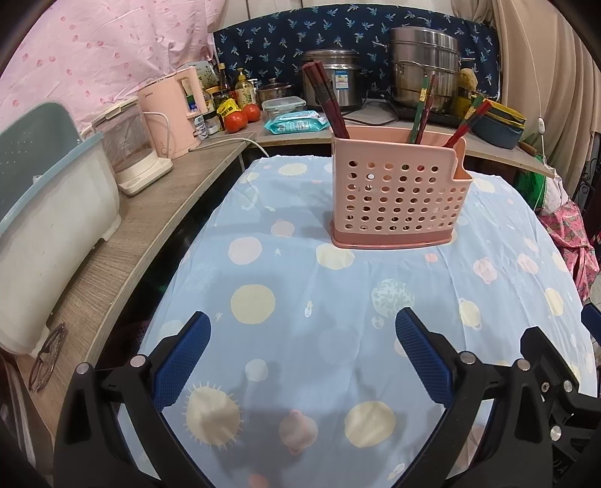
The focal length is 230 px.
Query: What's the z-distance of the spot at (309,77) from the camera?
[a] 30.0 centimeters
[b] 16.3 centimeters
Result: b
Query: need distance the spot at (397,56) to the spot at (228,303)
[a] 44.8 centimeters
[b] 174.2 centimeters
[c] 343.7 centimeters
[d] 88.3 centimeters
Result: d
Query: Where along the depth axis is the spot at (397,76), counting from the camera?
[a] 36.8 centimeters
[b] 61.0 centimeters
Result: b
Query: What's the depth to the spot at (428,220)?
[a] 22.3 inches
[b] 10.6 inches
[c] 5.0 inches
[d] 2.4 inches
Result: b
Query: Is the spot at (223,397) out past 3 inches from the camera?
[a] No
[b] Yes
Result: b
